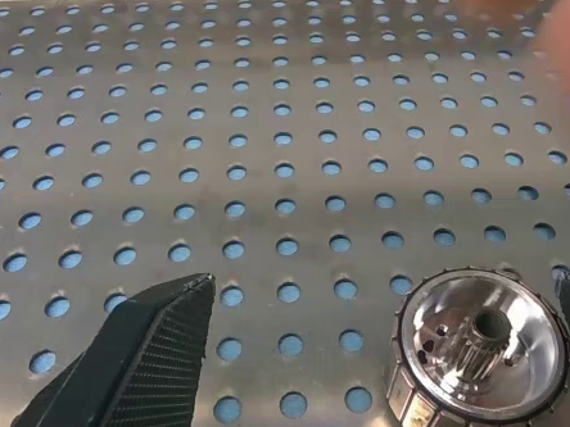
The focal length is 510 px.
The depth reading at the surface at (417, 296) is 11.4 cm.
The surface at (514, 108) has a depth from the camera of 19.4 cm.
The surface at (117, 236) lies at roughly 15.9 cm from the camera.
